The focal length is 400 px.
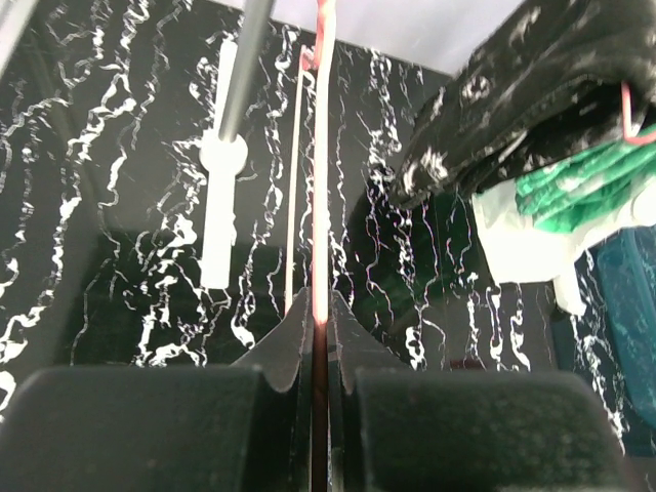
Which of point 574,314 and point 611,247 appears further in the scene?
point 611,247

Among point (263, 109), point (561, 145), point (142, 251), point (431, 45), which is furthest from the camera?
point (431, 45)

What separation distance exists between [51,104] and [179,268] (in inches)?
10.27

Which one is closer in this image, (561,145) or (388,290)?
(561,145)

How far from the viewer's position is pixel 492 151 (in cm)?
36.8

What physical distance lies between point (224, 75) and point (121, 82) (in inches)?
5.34

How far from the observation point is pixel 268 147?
559mm

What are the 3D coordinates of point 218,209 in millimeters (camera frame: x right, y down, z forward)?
(-132, -48, 475)

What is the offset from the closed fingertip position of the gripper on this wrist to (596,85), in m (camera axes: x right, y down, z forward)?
(0.190, -0.135, 0.130)

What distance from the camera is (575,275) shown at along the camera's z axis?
631mm

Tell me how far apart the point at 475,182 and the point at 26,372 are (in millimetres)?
483

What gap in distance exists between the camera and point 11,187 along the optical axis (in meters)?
0.429

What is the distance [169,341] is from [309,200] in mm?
251

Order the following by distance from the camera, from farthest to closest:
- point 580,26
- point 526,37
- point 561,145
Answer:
point 526,37 → point 561,145 → point 580,26

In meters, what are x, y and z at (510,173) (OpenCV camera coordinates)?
(0.193, -0.081, 0.423)

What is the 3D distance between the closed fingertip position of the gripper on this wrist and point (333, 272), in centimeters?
36.7

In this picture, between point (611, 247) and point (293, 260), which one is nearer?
point (293, 260)

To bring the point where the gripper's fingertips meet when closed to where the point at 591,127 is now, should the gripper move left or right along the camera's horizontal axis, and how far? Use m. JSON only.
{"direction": "right", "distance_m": 0.214}

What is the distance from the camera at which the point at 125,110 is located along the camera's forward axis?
0.509 metres

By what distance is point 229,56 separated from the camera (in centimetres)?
57.6

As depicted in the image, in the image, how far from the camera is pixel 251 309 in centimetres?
46.3

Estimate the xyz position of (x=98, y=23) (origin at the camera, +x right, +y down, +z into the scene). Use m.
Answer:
(-0.320, -0.315, 0.548)

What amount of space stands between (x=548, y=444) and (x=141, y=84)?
0.617 metres

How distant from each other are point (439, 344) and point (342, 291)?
0.147 m

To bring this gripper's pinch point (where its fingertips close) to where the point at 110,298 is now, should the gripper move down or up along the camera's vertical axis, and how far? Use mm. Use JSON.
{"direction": "down", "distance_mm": 32}

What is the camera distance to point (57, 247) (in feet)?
1.381

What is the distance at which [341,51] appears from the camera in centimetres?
68.7
